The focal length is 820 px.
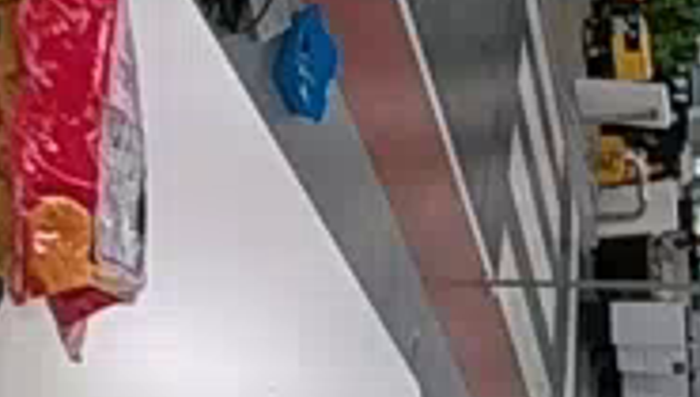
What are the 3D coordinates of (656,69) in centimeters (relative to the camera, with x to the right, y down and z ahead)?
(390.4, -167.1, 1091.7)

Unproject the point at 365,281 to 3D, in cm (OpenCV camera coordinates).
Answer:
(4.7, 30.5, 309.0)

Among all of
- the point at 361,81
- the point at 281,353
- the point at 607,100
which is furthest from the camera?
the point at 607,100

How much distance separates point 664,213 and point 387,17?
7.429m

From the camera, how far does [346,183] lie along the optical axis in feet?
9.625

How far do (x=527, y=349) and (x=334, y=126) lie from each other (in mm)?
3435

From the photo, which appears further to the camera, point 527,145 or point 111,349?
point 527,145

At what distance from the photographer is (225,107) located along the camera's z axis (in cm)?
68.1

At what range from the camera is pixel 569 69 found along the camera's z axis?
8856 mm

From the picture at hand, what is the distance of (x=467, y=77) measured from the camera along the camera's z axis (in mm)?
4721

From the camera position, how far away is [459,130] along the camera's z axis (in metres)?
4.540

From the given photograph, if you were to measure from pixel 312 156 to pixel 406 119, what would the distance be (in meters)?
1.370

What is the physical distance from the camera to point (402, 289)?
3.514 m

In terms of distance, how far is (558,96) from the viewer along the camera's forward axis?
810.9cm

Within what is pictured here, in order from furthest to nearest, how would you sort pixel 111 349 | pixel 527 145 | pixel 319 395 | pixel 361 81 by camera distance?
pixel 527 145, pixel 361 81, pixel 319 395, pixel 111 349

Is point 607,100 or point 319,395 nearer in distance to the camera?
point 319,395

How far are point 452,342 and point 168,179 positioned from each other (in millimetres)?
4596

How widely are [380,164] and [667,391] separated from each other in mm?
7487

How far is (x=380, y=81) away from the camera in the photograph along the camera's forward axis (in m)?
3.691

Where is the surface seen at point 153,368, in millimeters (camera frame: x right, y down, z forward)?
(-143, 123, 589)

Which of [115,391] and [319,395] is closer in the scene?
[115,391]

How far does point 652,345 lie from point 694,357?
1362mm

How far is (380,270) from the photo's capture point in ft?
10.616
